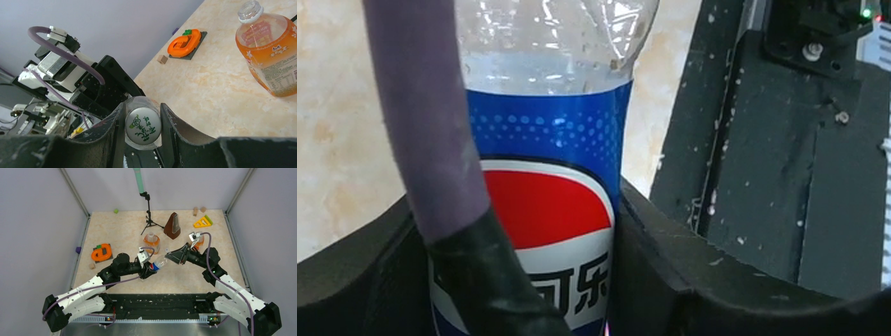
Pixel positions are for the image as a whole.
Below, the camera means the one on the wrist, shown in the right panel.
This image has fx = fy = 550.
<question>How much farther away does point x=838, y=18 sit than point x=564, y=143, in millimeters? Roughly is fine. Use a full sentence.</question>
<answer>From the camera, point x=838, y=18 is more distant than point x=564, y=143 by 330 mm.</answer>
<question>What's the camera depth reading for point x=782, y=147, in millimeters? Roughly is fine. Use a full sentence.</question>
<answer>Along the camera's viewing axis, point x=782, y=147 is 400 mm out.</answer>
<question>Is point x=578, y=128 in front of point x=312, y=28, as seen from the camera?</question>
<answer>Yep</answer>
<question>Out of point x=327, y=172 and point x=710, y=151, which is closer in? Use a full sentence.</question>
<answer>Out of point x=327, y=172 and point x=710, y=151, closest to the camera is point x=327, y=172.</answer>
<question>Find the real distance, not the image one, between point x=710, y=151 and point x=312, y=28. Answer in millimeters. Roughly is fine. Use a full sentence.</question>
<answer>The segment joining point x=710, y=151 and point x=312, y=28 has a length of 286 mm.</answer>
